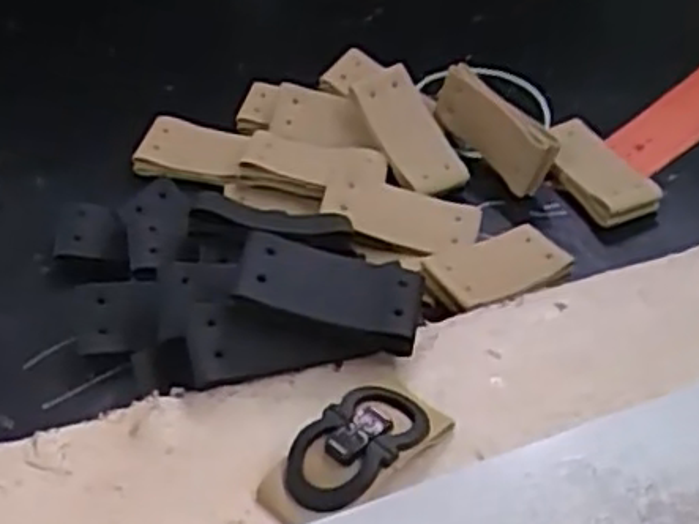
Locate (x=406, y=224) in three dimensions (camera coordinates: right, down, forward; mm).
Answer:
(23, -15, 380)

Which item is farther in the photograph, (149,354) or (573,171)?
(573,171)

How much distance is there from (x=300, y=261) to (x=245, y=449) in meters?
0.064

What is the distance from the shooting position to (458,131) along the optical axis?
446mm

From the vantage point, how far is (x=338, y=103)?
430 mm

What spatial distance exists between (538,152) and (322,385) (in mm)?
158

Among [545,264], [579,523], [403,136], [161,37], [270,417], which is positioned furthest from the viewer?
[161,37]

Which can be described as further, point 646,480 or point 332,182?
point 332,182

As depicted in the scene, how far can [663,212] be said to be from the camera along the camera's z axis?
412 millimetres

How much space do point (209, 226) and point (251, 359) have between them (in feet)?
0.193

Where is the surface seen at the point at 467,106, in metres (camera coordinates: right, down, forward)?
(0.055, -0.072, 0.434)

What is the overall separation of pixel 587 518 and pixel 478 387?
6.8cm

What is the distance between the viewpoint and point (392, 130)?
1.371 ft

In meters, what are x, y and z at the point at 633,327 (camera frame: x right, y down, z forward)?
(0.099, 0.023, 0.327)

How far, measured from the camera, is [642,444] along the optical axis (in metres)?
0.263

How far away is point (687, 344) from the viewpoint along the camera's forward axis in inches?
12.68

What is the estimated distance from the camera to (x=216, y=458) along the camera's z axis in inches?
11.16

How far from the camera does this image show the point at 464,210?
0.388 metres

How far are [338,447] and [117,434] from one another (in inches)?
2.79

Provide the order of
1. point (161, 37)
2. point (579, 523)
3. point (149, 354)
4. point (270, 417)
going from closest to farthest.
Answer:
point (579, 523) < point (270, 417) < point (149, 354) < point (161, 37)

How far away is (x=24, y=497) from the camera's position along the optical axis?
274 mm

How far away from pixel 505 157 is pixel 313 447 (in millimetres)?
200

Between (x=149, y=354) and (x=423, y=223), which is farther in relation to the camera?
(x=423, y=223)
